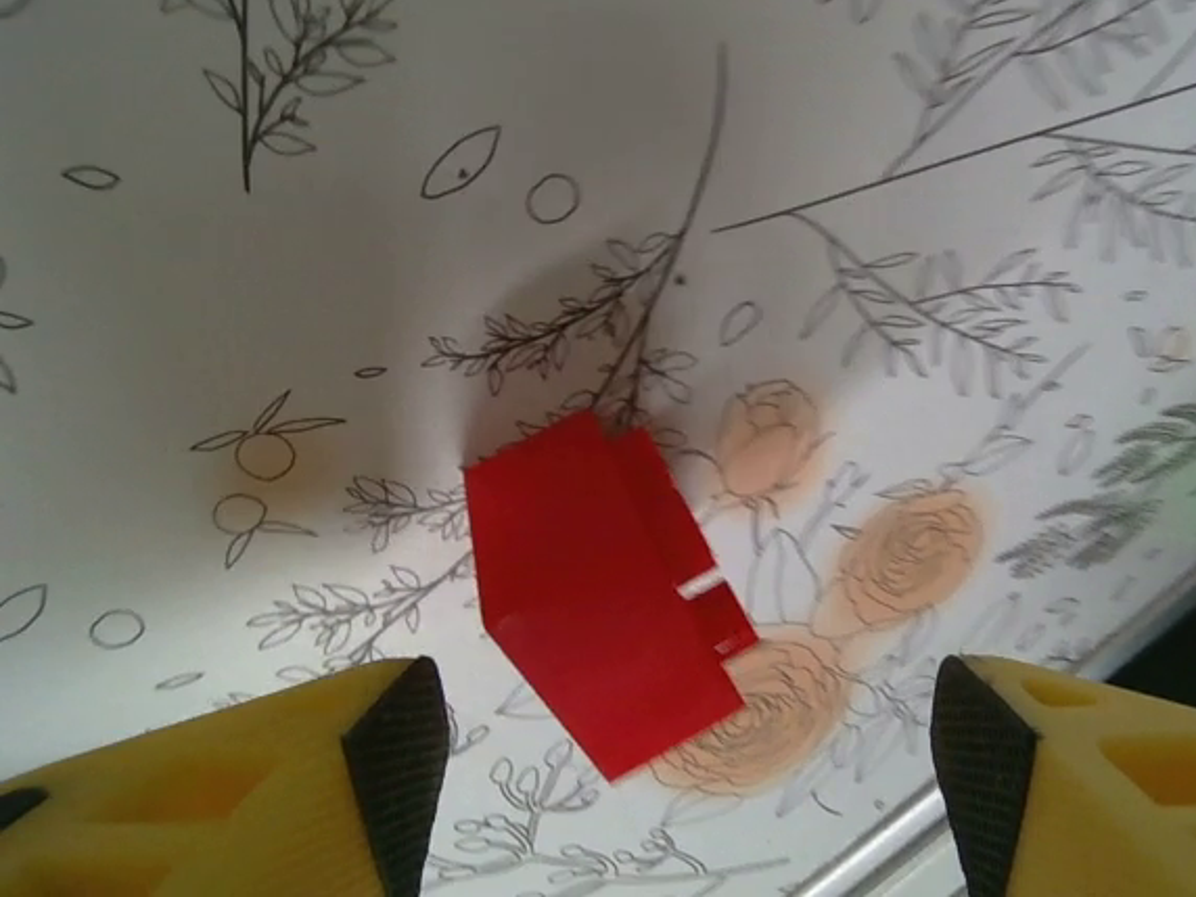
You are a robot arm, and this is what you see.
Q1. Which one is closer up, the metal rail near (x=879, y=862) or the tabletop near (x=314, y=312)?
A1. the tabletop

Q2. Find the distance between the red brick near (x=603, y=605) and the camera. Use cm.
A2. 9cm

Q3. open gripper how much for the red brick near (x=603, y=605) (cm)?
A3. 3cm

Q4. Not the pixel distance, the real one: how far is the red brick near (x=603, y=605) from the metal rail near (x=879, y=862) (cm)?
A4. 13cm

